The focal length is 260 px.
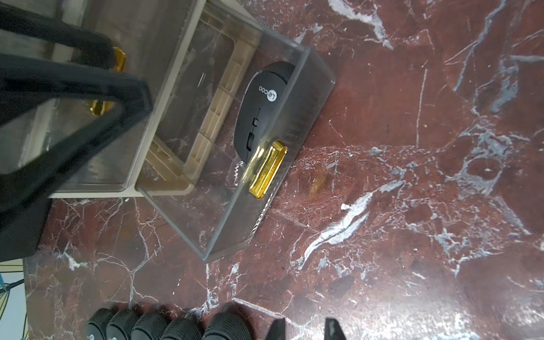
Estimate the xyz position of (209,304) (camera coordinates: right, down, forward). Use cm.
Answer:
(-7.4, 15.5, 32.2)

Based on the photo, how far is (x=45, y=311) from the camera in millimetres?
566

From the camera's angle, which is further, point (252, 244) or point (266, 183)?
point (252, 244)

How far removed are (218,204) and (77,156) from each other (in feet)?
0.685

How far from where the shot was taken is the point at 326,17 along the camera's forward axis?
10.20 inches

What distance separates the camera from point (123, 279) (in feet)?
1.396

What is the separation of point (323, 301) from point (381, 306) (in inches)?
2.18

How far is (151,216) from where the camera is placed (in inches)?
15.56

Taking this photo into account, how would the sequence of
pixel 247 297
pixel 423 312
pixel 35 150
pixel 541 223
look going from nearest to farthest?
pixel 541 223 < pixel 423 312 < pixel 35 150 < pixel 247 297

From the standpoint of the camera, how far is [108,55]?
167 mm

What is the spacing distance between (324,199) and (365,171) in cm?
4.7

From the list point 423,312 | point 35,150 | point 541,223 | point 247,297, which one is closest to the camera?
point 541,223

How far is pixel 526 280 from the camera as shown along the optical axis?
0.158m

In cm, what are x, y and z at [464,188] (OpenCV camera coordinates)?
(14.9, 1.3, 18.3)

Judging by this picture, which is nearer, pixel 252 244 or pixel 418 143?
pixel 418 143

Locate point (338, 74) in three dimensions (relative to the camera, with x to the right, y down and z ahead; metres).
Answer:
(0.066, -0.085, 0.248)

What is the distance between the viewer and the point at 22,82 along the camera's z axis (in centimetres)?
9.8

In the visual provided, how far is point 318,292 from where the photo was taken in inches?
9.61

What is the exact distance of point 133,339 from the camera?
1.154 ft

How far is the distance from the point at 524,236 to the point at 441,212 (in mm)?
54

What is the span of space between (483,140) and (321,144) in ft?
0.436

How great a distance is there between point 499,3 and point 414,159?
0.399 ft

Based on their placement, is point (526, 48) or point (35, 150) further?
point (35, 150)
